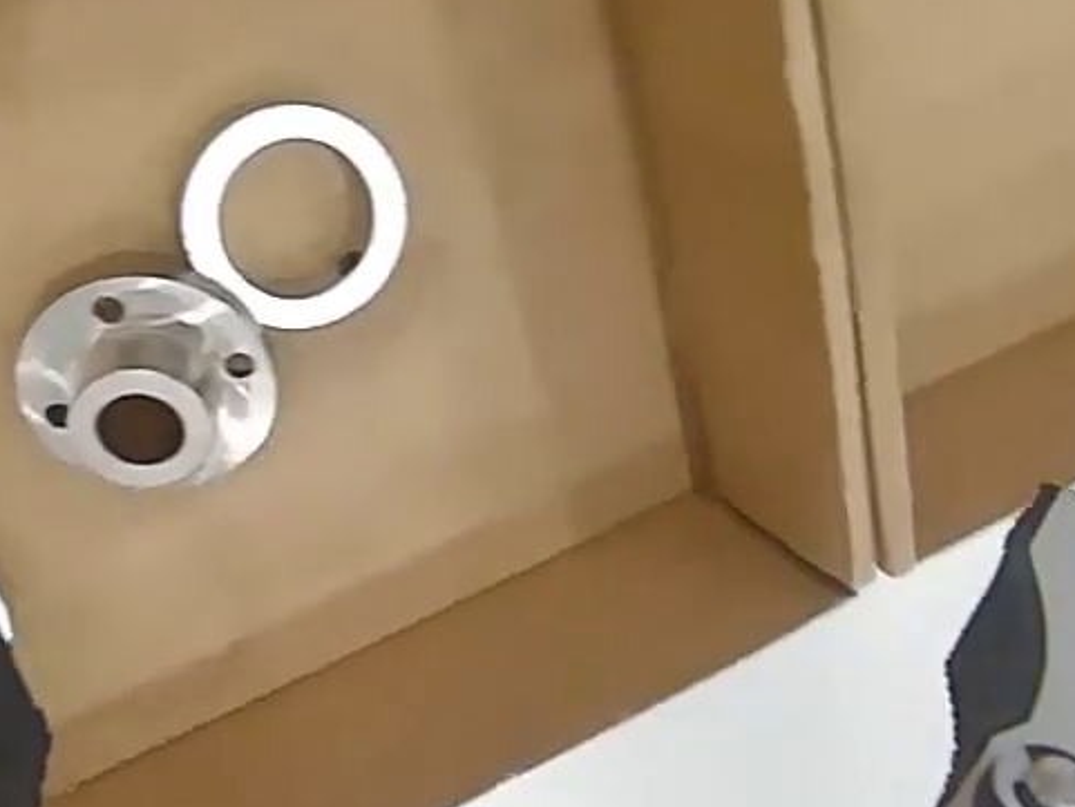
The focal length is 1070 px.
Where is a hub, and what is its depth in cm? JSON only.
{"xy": [150, 376], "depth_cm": 21.9}
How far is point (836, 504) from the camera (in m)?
0.256
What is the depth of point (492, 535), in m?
0.300
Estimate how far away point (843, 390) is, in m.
0.240
